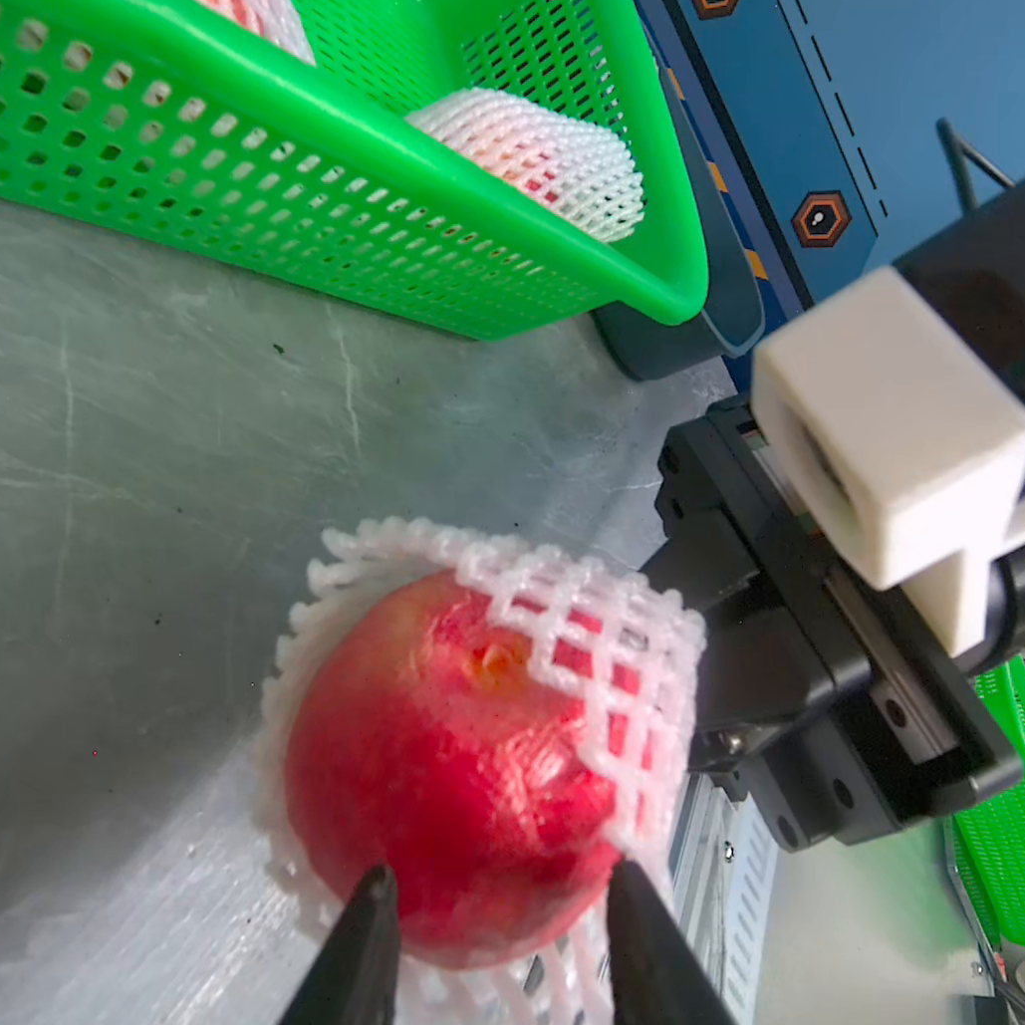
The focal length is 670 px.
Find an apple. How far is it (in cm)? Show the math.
Position in the image: (440, 782)
Edge pixels: (340, 895), (552, 688)
Span in the image = √((552 - 340)² + (895 - 688)²) = 296 px
Actual span ≈ 4.1 cm
Depth = focal length · actual span / span in the image = 670 · 4.1 / 296 = 9.3 cm
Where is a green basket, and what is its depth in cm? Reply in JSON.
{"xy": [2, 64], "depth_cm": 12.6}
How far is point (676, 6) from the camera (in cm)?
56.0
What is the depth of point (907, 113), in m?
0.527
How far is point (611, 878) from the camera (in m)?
0.094
